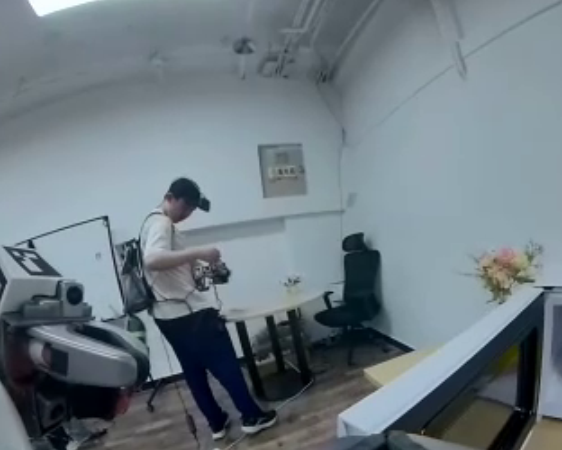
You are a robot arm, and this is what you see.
Where along the depth axis is the spot at (384, 414), counting from the camera?
[A] 0.12 m
[B] 0.05 m
[A]
Where along the depth axis is the spot at (436, 294), counting from the camera?
[A] 1.66 m
[B] 3.53 m
[C] 1.14 m
[D] 2.42 m
[A]
Where along the depth axis is the spot at (166, 159), counting from the camera?
[A] 2.76 m
[B] 1.76 m
[A]
Where along the depth axis is the spot at (294, 380), counting from the camera?
[A] 2.09 m
[B] 3.41 m
[A]
